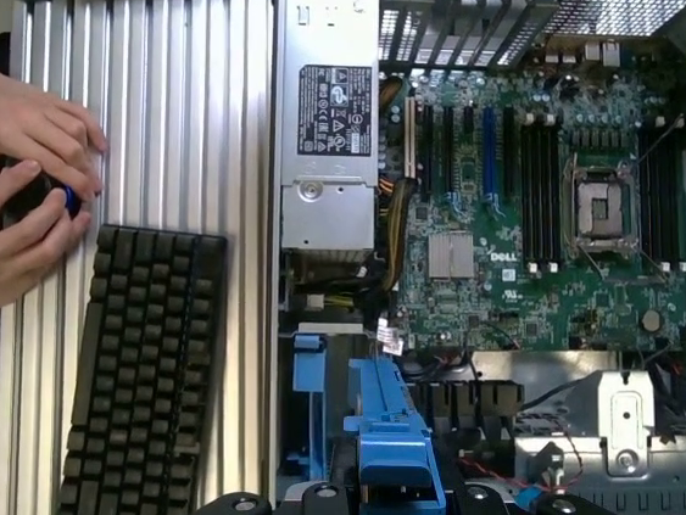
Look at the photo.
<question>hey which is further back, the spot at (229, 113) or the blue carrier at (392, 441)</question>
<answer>the spot at (229, 113)</answer>
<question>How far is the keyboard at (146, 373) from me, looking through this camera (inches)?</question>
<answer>17.6 in</answer>
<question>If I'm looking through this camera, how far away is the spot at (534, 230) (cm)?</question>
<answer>47.8 cm</answer>
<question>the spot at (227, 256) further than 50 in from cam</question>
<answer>no</answer>
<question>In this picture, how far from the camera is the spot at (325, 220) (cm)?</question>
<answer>33.0 cm</answer>
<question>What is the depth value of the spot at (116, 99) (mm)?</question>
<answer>506 mm</answer>
